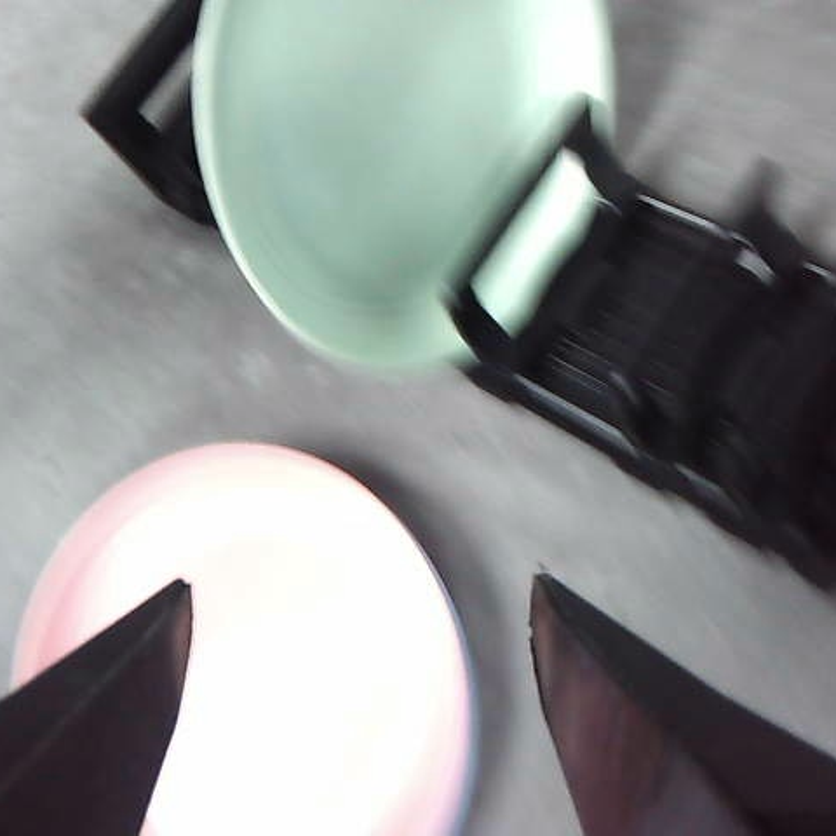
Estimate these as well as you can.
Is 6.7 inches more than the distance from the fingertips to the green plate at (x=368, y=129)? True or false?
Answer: false
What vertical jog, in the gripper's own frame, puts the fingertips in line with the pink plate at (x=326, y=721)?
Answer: down 6.9 inches
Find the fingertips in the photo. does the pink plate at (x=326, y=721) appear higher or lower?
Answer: lower
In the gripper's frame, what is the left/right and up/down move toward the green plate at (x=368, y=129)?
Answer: right 0.2 inches, up 2.5 inches
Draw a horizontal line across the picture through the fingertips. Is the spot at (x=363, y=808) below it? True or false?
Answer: true
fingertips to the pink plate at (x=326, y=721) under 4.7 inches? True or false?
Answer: false
